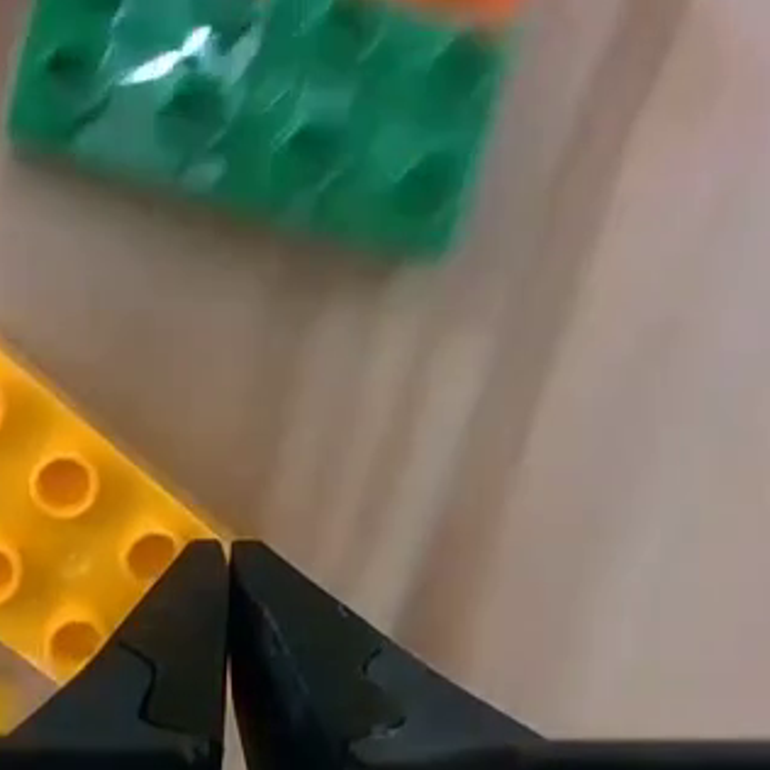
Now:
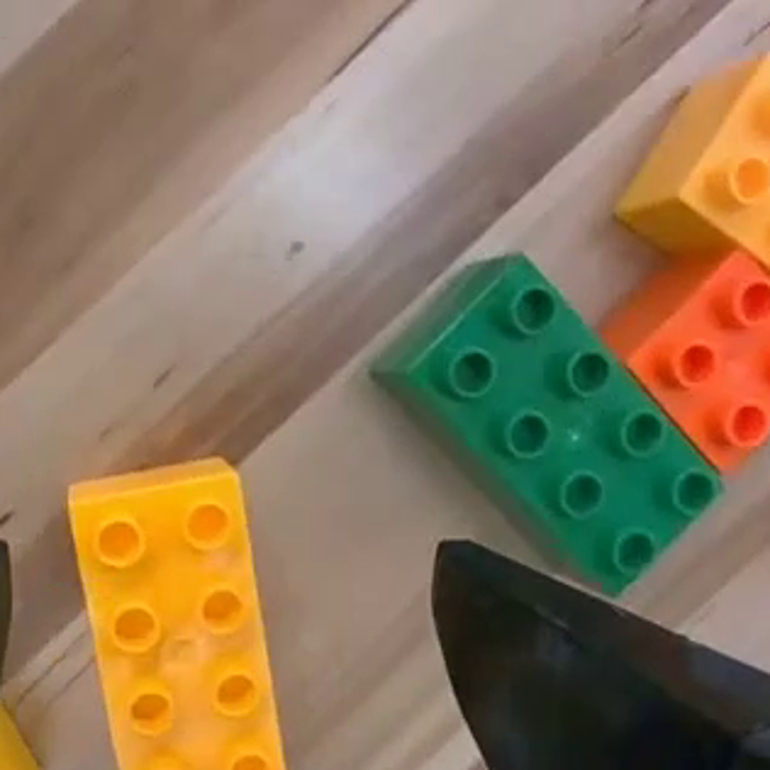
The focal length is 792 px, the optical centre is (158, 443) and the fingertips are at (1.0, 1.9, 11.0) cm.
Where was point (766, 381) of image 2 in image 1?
out of view
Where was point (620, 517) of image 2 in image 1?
[384, 158]
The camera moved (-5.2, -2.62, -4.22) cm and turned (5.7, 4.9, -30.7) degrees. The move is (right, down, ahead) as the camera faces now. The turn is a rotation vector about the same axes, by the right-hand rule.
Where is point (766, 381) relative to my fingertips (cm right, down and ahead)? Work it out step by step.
Match in image 1: out of view, so can't triangulate
Estimated depth ≈ 15.0 cm
Right of the camera ≈ 11.7 cm
Down from the camera ≈ -1.2 cm
Offset = (right, down, depth) - fingertips = (11.7, -1.2, 15.0) - (1.0, 1.9, 11.0) = (10.7, -3.1, 4.0) cm
Between the fingers? no
